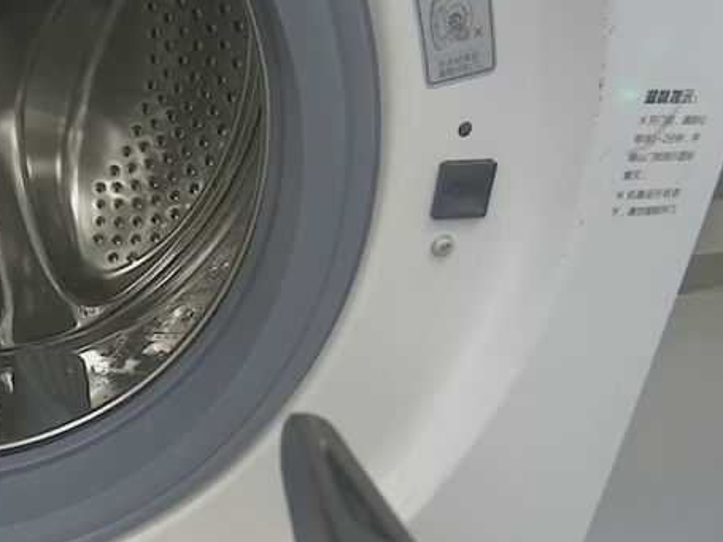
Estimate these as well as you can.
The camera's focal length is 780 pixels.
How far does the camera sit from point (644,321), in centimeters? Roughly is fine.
37 cm
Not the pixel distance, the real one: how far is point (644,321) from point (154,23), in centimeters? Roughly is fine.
40 cm
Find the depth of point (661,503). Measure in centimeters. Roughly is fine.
100 cm
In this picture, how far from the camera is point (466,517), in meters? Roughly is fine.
0.38 m
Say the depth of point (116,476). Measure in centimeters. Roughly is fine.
33 cm
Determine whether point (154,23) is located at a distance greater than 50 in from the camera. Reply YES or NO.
NO
